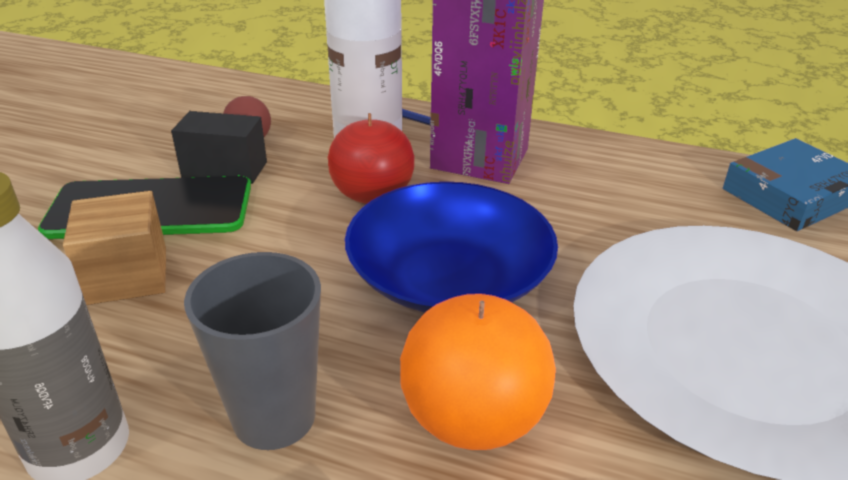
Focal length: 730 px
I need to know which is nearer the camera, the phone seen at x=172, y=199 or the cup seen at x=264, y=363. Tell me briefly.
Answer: The cup, it seems.
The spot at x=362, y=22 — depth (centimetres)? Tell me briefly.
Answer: About 55.0 centimeters.
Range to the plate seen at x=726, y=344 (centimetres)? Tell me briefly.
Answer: 45.4 centimeters.
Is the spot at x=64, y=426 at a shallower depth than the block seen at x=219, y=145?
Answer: yes
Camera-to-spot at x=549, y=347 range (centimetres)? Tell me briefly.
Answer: 37.7 centimeters or so.
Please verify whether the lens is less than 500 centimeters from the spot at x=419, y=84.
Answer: yes
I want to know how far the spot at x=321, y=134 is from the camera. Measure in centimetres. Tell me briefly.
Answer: Looks like 67.8 centimeters.
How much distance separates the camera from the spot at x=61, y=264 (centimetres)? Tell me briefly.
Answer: 32.7 centimeters or so.
